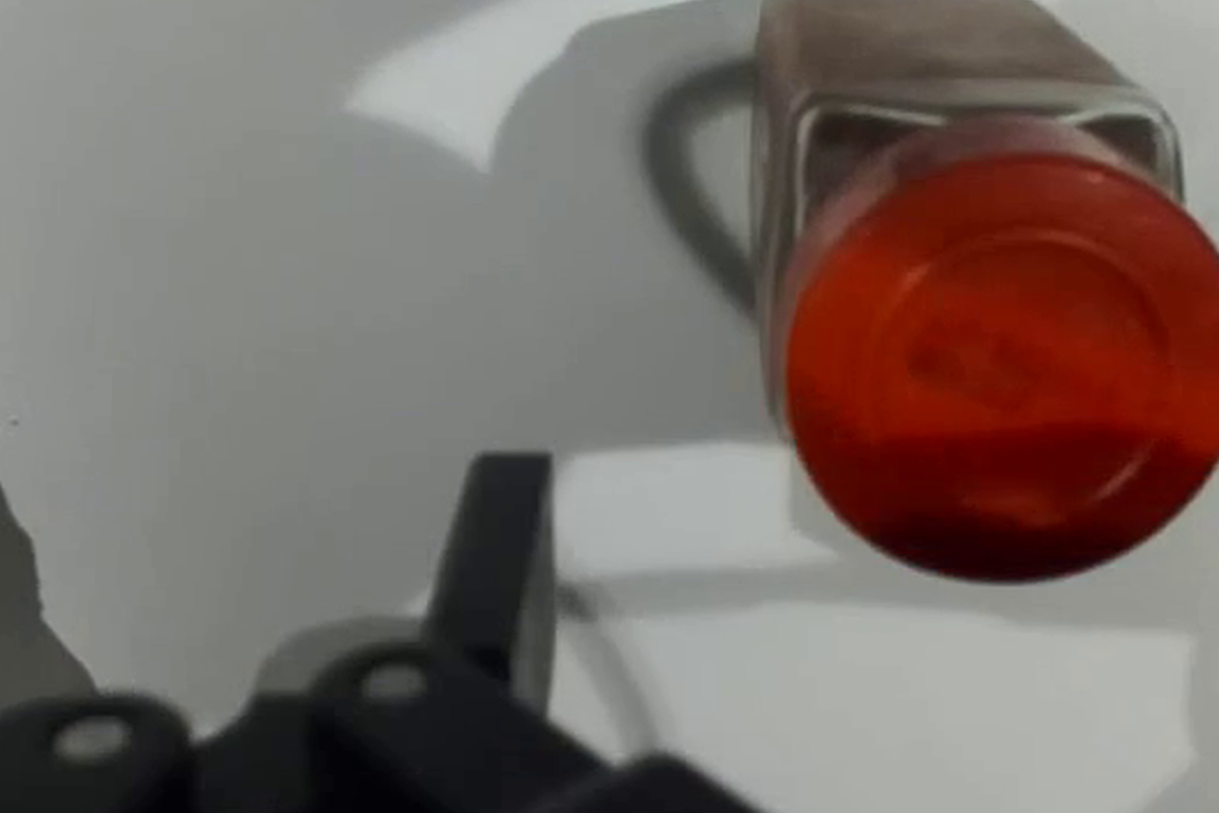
[request] Quick one: depth of the lid at <1019, 333> (centimetres)? A rough figure will do. Digits only.
[reply] 16
[request] Width of the lid at <1019, 333> please. Use centimetres. A rough figure will do. Digits only.
[reply] 4
